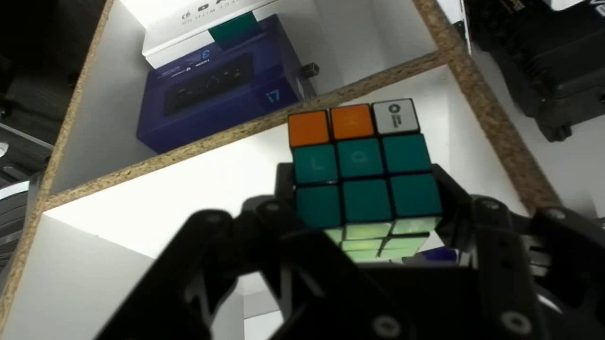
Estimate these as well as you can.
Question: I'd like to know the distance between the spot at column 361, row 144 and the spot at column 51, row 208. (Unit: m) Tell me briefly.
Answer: About 0.247 m apart.

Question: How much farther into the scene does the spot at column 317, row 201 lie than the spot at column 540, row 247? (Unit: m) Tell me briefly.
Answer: Around 0.026 m deeper.

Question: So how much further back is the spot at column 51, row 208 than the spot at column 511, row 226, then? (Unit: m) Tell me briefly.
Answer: About 0.154 m.

